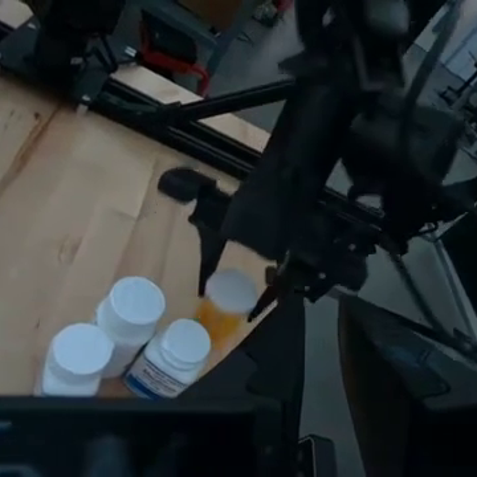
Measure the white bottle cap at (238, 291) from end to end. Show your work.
Real span ≈ 4.6 cm
Opposite edges: (206, 291), (256, 291)
Span in the image = 256 - 206 = 50 px
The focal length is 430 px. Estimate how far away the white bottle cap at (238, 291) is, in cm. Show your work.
Distance from the camera = focal length × real span / span in the image = 430 × 4.6 / 50 = 39.6 cm
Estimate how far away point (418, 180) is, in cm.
28.8
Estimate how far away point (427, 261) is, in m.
2.963
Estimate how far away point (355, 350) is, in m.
0.087
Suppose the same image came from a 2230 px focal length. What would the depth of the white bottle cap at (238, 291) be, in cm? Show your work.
Distance from the camera = focal length × real span / span in the image = 2230 × 4.6 / 50 = 205.2 cm
